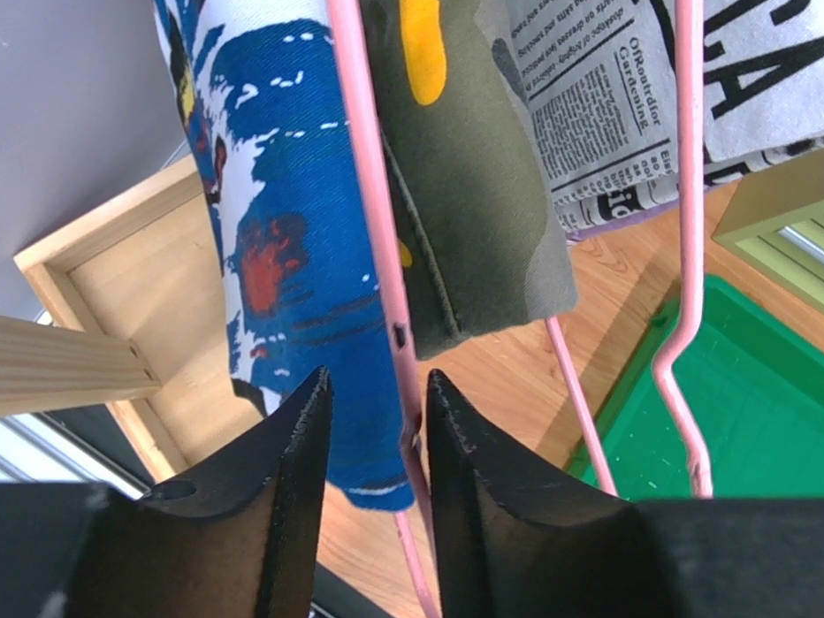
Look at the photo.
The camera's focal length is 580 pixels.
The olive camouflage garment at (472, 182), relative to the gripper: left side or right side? right
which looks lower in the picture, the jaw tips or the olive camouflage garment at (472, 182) the jaw tips
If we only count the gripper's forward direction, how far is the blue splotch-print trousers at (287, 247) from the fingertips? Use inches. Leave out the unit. 1.6
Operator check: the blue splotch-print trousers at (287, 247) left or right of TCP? left
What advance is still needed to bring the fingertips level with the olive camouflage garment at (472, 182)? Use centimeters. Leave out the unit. 6.9
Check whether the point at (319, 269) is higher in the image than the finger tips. yes
